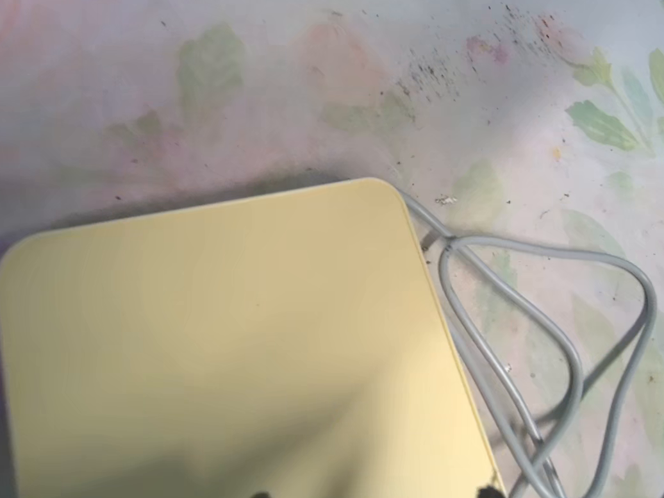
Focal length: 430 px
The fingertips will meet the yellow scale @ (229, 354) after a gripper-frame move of 4 centimeters left, 1 centimeter up and 4 centimeters forward.
